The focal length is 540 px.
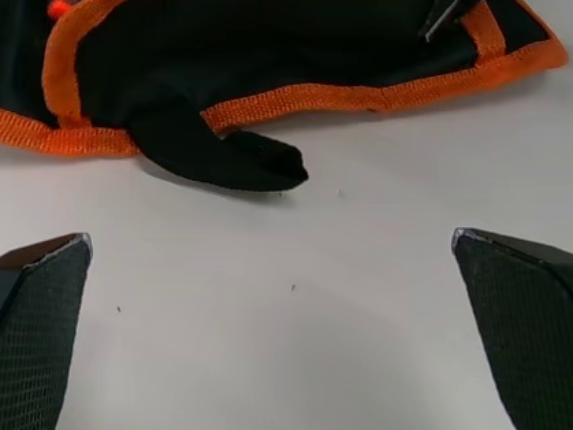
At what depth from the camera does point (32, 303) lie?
70 mm

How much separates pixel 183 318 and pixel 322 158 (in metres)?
0.067

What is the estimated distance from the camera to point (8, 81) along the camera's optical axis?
6.01 inches

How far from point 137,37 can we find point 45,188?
52 millimetres

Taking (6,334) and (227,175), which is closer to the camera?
(6,334)

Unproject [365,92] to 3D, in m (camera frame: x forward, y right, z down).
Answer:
(0.180, 0.026, -0.040)

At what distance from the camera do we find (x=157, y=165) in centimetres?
16.0

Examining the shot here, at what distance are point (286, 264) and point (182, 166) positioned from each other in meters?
0.043

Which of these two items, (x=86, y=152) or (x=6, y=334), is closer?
(x=6, y=334)

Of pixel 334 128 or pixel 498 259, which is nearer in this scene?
pixel 498 259

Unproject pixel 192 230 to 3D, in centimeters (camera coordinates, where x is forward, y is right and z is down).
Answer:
(14.8, -2.6, 0.4)

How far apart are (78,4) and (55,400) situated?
0.357 feet

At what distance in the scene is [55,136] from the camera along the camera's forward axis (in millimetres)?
156

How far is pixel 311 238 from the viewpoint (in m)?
0.150

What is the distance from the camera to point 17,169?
0.151 m

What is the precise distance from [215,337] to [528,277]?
74mm

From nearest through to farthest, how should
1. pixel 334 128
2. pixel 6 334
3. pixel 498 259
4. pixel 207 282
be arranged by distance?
pixel 6 334 < pixel 498 259 < pixel 207 282 < pixel 334 128

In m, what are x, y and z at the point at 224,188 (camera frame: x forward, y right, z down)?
(0.157, -0.018, -0.008)

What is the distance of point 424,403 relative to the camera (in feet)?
0.387

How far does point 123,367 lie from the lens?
122 mm

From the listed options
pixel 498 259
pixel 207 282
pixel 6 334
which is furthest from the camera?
pixel 207 282

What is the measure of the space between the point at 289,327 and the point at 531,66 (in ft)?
0.415

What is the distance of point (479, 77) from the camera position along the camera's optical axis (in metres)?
0.188
